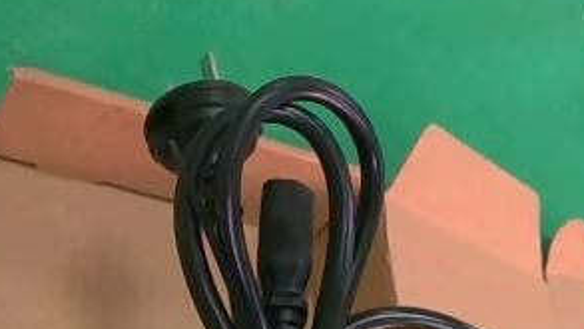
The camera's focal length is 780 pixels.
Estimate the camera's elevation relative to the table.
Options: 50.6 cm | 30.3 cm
30.3 cm

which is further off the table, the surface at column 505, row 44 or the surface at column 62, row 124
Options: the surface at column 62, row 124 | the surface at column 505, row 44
the surface at column 62, row 124

